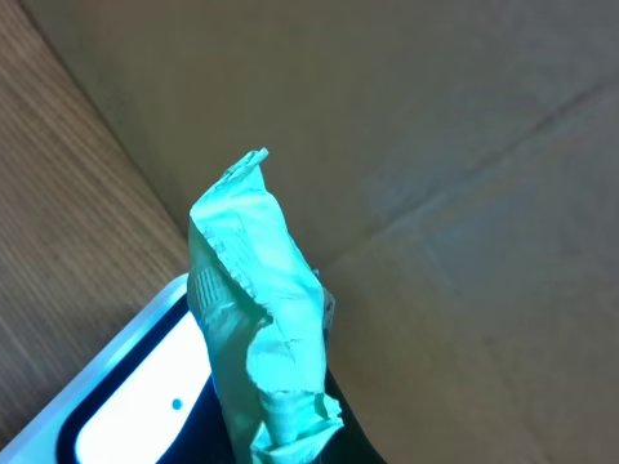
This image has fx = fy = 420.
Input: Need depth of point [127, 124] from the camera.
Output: I'd estimate 28.9 centimetres.
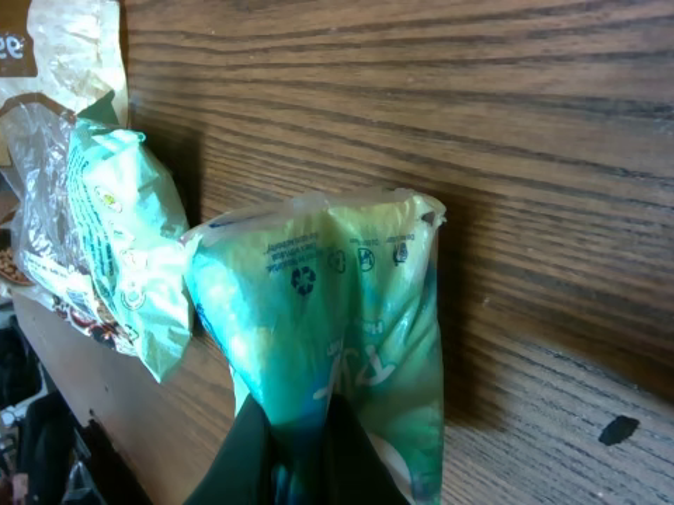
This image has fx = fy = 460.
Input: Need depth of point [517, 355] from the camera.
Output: I'd estimate 10.4 centimetres.
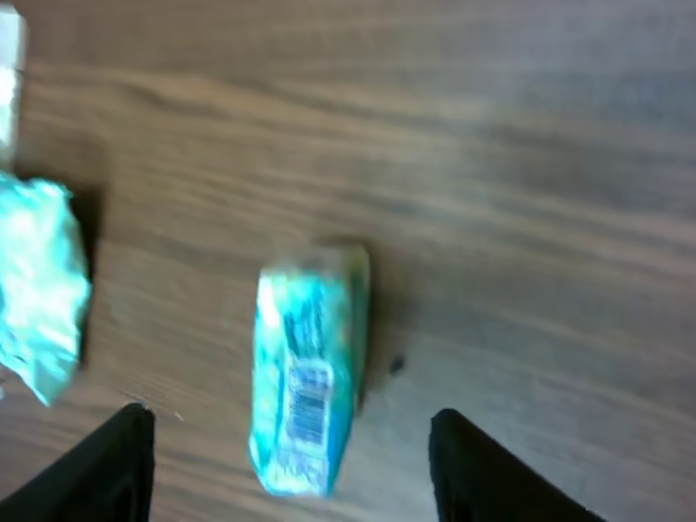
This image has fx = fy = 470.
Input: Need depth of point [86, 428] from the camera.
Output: I'd estimate 25.3 centimetres.
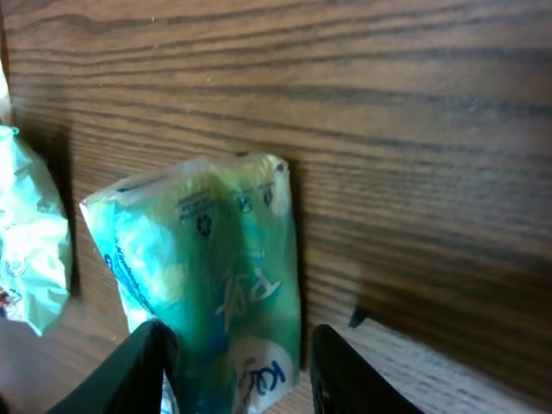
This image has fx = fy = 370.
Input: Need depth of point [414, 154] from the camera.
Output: I'd estimate 8.9 centimetres.
